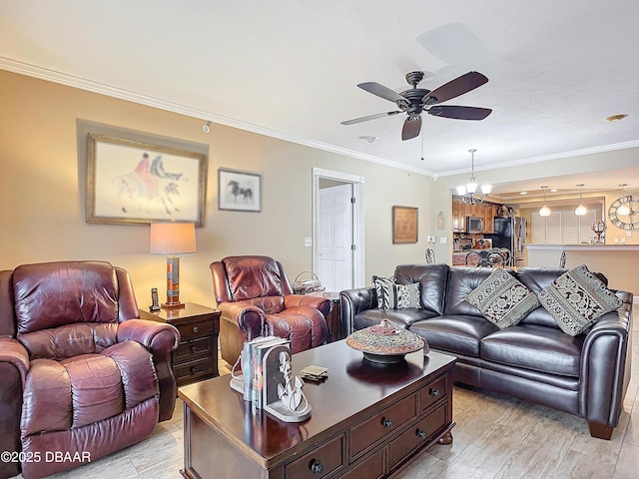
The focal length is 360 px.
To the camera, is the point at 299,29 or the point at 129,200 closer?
the point at 299,29

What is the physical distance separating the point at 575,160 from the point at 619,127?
46.5 inches

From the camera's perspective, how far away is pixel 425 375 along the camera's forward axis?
1.87 metres

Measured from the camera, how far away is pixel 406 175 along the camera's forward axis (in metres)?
6.39

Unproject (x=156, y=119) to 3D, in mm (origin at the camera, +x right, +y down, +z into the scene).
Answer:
(-1551, -1143, 3402)

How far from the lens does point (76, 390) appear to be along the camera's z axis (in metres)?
1.81

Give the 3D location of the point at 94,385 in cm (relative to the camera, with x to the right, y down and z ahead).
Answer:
(-117, 76, 186)

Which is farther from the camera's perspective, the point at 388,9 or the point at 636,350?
the point at 636,350

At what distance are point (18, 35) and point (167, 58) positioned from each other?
2.93ft

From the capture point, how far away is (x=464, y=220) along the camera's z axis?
843 centimetres

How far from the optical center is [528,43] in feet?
7.87

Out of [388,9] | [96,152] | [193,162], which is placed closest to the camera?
[388,9]

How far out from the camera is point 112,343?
242 cm

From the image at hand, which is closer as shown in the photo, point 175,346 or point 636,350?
point 175,346

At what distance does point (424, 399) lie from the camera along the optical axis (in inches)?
73.7

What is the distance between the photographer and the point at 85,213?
301 cm

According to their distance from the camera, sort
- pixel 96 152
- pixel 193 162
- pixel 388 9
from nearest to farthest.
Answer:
pixel 388 9 → pixel 96 152 → pixel 193 162

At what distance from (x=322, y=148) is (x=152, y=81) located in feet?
7.92

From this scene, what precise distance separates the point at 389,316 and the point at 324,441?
204cm

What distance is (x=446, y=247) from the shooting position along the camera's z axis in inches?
267

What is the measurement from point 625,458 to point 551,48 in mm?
2548

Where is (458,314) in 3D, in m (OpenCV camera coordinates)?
(1.30, 0.71, 3.35)

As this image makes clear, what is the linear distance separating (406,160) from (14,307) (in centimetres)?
523
